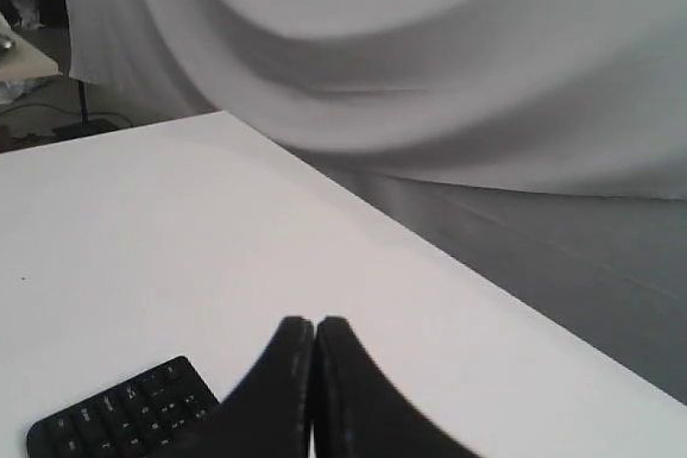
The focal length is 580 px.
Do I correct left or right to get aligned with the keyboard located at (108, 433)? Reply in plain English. The keyboard located at (108, 433) is positioned to the gripper's left.
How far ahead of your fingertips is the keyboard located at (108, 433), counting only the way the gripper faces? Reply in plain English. In the gripper's forward direction, the gap from the tips to the keyboard located at (108, 433) measures 0.28 meters.
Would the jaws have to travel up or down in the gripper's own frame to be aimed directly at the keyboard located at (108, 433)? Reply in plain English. To aim directly at the keyboard located at (108, 433), the end effector must shift, in its own frame, down.
